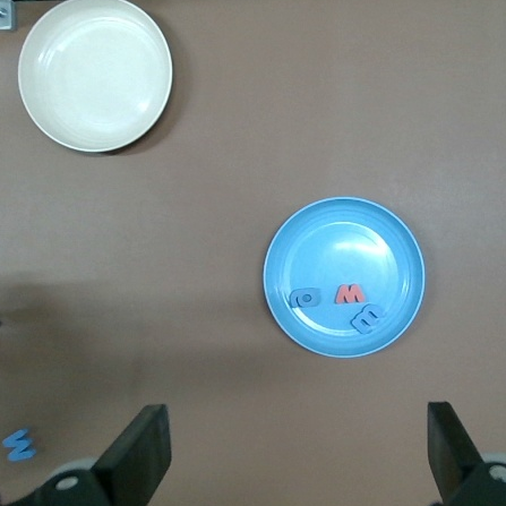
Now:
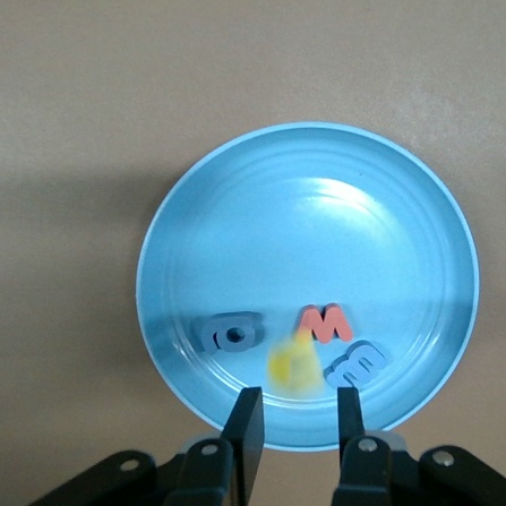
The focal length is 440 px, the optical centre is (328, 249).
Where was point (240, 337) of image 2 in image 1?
[309, 299]
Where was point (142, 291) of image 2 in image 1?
[266, 273]
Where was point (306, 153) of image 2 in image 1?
[340, 211]
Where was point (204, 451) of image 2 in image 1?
on the gripper
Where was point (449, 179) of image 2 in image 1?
[410, 222]
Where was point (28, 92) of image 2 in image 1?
[221, 189]
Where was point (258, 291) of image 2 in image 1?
[318, 277]
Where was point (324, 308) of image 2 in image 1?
[350, 285]
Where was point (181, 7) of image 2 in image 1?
[286, 151]
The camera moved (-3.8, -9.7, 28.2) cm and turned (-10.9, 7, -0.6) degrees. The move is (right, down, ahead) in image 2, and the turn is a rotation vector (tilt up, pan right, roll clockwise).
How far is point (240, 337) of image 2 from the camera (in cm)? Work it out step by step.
Match in image 1: (309, 299)
Lens distortion: small
Corrected for the turn = (309, 299) rotated by (10.9, -7, 0.6) degrees = (254, 215)
Disparity in y = 215 - 337 = -122 px
Pixels from centre = 215 - 249 = -34 px
Depth = (focal length * move down - pixels from centre * move ahead) / disparity = (440 * (-9.7) - (-34) * 28.2) / (-122) = (-4268 - (-958.8)) / (-122) = -3309.2 / (-122) = 27.1 cm
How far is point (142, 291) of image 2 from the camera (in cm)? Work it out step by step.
Match in image 1: (266, 273)
Lens distortion: small
Corrected for the turn = (266, 273) rotated by (10.9, -7, 0.6) degrees = (209, 187)
Disparity in y = 187 - 291 = -104 px
Pixels from centre = 187 - 249 = -62 px
Depth = (focal length * move down - pixels from centre * move ahead) / disparity = (440 * (-9.7) - (-62) * 28.2) / (-104) = (-4268 - (-1748.4)) / (-104) = -2519.6 / (-104) = 24.2 cm
